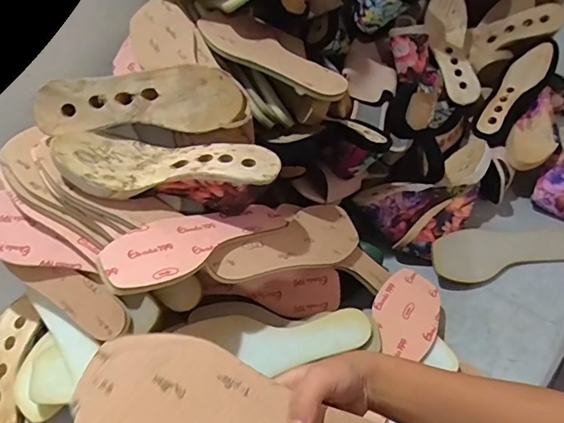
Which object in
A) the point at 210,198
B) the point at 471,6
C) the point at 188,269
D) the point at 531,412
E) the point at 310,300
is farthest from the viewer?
the point at 471,6

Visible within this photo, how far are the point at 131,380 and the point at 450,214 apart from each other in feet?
1.837

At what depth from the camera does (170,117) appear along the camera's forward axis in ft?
1.893

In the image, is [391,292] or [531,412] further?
[391,292]

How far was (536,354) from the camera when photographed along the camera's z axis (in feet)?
1.978

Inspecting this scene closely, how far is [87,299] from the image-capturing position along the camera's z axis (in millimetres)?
557

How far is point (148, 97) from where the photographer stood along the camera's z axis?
57.1 centimetres

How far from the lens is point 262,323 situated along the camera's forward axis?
573mm

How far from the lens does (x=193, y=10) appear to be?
682 millimetres

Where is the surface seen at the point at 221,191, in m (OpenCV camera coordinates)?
(-0.069, -0.023, 0.532)

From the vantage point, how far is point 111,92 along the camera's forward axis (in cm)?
55.0

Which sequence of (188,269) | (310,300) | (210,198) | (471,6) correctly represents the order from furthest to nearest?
(471,6) → (310,300) → (210,198) → (188,269)

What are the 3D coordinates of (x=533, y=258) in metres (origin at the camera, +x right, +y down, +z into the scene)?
(0.391, 0.073, 0.719)

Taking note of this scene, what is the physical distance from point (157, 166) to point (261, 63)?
18.7 centimetres

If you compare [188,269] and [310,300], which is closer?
[188,269]

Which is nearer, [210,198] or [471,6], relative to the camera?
[210,198]

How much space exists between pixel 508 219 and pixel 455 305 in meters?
0.214

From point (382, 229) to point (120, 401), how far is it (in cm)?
49.0

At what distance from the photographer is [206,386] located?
34.7 cm

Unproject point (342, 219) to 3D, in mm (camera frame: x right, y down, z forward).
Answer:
(86, 11, 665)

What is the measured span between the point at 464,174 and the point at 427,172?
7.0cm

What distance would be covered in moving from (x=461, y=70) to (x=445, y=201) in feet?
1.006

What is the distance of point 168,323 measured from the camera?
0.571 m
